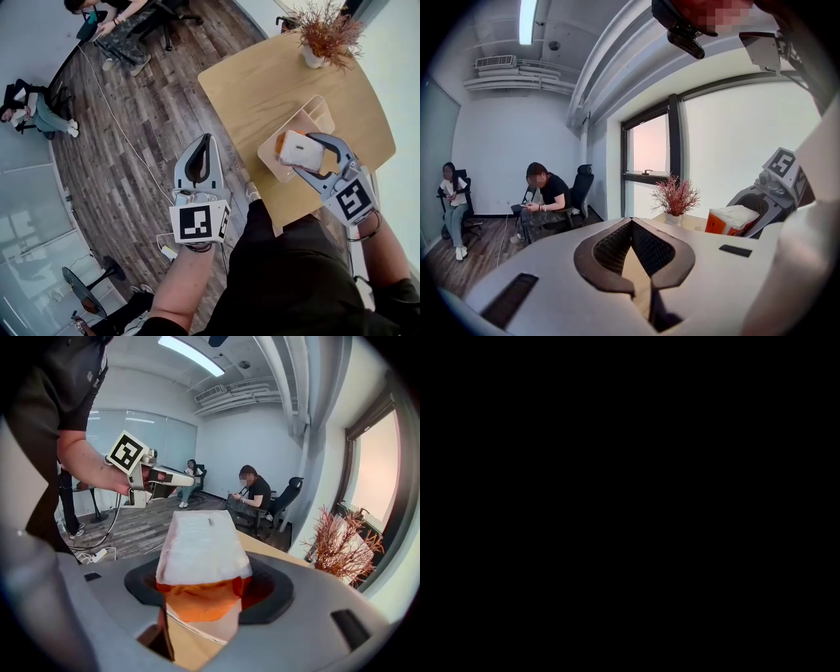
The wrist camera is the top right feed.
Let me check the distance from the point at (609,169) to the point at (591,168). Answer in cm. 82 centimeters.
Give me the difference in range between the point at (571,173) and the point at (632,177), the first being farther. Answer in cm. 66 centimeters.
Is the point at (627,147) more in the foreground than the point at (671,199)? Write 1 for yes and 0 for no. 0
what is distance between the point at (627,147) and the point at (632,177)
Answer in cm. 50 centimeters.
